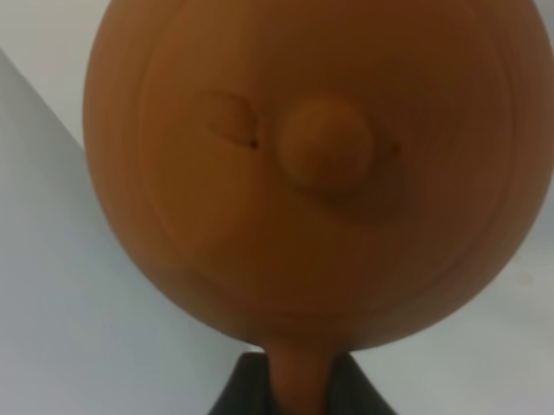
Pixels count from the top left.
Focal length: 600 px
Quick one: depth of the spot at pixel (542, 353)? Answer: 23.1 centimeters
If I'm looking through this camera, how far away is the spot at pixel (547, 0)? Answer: 15.2 centimeters
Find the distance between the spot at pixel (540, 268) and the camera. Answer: 20.8 centimeters
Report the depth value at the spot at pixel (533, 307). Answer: 22.0 centimeters
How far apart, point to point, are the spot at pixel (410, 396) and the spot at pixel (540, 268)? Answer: 13.1 centimeters
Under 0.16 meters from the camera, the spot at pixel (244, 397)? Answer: Yes
